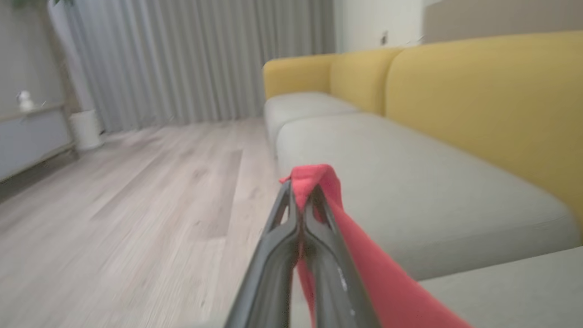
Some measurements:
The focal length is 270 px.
Of the yellow backrest seen at column 500, row 120 and the pale wooden floor seen at column 109, row 222, the more distant from the viewpoint is the pale wooden floor.
For point column 378, row 8 versus point column 406, row 91, the deeper object is point column 378, row 8.
The depth of point column 180, row 113 is 342 centimetres.
Out of point column 107, row 262 and the low cabinet seen at column 9, row 144, closest to the camera is point column 107, row 262.
In this image, the depth of point column 513, row 239 is roughly 49 centimetres.
The distance between the lens and point column 87, row 291 is 90 centimetres.
A straight line from the low cabinet seen at column 9, row 144 to the pale wooden floor seen at column 109, row 222 would be 108 centimetres long.
